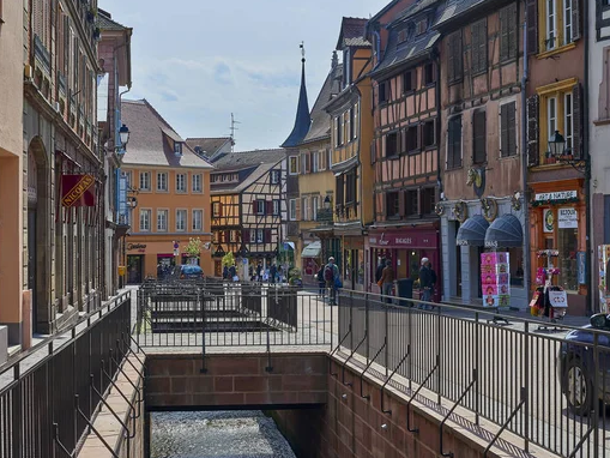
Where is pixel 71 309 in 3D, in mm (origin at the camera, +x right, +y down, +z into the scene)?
(-5601, 1939, 25466)

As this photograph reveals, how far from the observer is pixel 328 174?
62354mm

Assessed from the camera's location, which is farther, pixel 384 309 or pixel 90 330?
pixel 384 309

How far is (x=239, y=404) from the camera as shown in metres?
16.6

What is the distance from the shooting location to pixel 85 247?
31.2 meters

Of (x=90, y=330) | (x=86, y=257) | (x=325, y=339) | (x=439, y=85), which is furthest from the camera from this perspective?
(x=439, y=85)

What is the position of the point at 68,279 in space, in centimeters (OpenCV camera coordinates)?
(-569, 123, 2562)

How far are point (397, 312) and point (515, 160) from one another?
19.2 m

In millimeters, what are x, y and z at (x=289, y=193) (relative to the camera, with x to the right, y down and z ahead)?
(-1063, -2412, 72509)

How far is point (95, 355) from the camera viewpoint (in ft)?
35.8

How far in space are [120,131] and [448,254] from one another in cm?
1483

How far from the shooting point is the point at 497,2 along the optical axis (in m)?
32.0

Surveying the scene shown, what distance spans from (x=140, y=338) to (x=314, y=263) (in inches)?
1893

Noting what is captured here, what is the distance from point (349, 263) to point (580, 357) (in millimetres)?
46407

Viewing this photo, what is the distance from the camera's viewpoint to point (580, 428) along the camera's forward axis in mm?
7471

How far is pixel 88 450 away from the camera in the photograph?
29.2ft

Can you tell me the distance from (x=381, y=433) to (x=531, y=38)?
65.9 ft

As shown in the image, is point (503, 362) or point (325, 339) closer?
point (503, 362)

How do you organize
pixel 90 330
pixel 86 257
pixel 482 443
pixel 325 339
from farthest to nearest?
pixel 86 257 → pixel 325 339 → pixel 90 330 → pixel 482 443

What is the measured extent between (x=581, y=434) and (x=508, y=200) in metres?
24.8

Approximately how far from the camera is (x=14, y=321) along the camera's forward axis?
53.9ft

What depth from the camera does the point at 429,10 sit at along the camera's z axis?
39681 mm

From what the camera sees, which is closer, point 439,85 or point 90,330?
point 90,330
